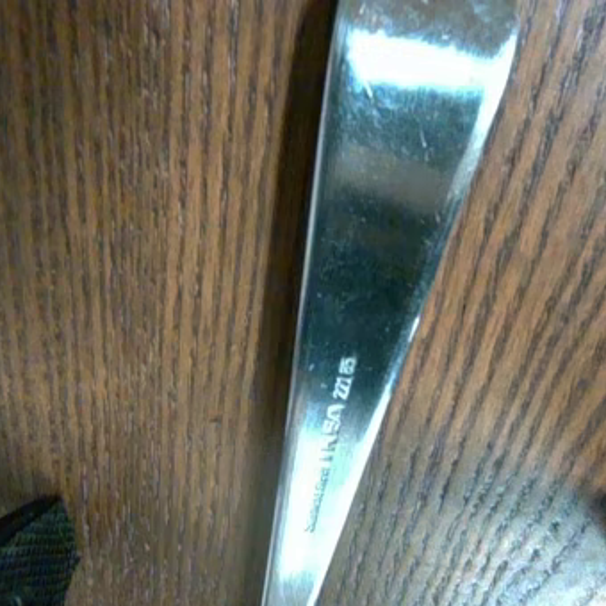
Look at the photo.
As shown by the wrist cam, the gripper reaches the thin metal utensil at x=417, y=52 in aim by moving up.
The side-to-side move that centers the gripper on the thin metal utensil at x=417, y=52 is 0.8 centimetres to the right.
